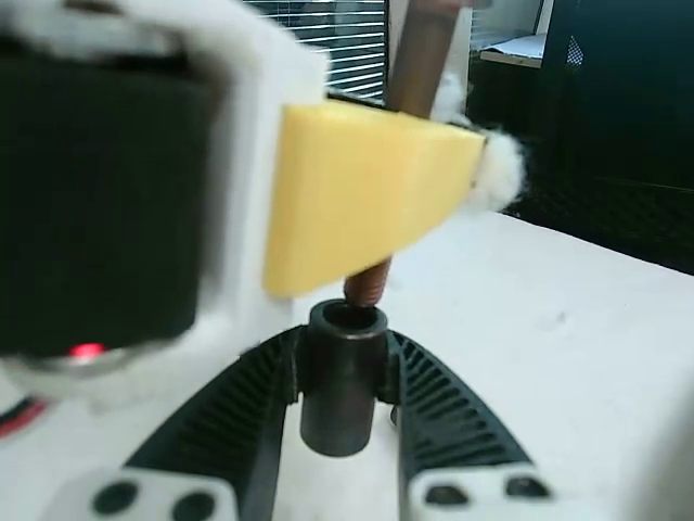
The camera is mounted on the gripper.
The point at (56, 419) has a depth from the camera of 9.0 inches.
The black sleeve at (343, 373) and the point at (49, 488) differ in depth, and the closer of them is the black sleeve at (343, 373).
As far as I can tell, the point at (364, 143) is 2.4 inches from the camera.
Between the black sleeve at (343, 373) and the point at (572, 268), the distance is 13.2 inches.
The point at (606, 442) and the point at (312, 491) sit about 5.9 inches from each other.
Along the camera's viewing axis, the point at (371, 197) is 2.6 inches out.
The distance between the camera and the point at (606, 442) comes out to 9.8 inches.
Going straight from the point at (49, 488) to the point at (364, 143) covers 8.6 inches.
